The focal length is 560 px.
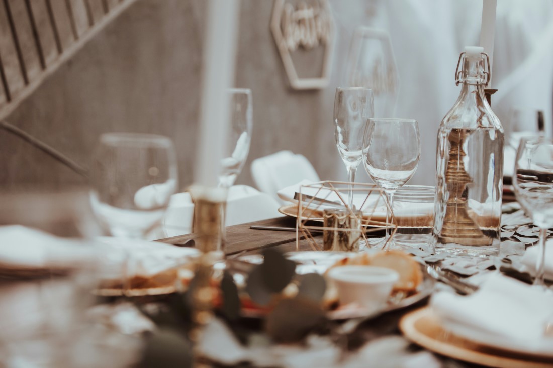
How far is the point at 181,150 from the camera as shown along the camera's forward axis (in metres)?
3.24

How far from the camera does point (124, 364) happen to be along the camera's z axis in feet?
1.32

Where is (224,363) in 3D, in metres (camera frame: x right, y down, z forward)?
(-0.04, 0.14, 0.44)

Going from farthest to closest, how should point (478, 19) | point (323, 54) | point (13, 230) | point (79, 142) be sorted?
point (478, 19) > point (323, 54) > point (79, 142) > point (13, 230)

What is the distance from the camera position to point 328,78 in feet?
14.7

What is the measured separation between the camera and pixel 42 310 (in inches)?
17.6

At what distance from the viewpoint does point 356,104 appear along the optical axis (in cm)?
108

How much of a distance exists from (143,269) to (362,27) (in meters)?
4.44

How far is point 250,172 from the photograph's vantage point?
3822 millimetres

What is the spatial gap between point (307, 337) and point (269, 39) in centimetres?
353

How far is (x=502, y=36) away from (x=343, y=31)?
288 cm

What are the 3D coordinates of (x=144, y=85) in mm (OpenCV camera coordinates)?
(-697, -523, 2963)

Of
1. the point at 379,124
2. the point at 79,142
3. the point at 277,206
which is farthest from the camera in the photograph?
the point at 79,142

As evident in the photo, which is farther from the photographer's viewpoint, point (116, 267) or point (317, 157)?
point (317, 157)

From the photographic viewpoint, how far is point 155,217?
601mm

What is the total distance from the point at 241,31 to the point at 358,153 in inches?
108

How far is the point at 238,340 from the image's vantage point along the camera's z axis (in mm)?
477

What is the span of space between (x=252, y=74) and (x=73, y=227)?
3373 mm

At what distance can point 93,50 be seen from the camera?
2680 mm

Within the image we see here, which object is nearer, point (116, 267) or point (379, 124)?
point (116, 267)

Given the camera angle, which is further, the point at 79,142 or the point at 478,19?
the point at 478,19

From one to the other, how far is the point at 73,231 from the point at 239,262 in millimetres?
304

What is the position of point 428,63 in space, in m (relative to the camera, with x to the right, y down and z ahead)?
(1.51, -1.20, 5.58)
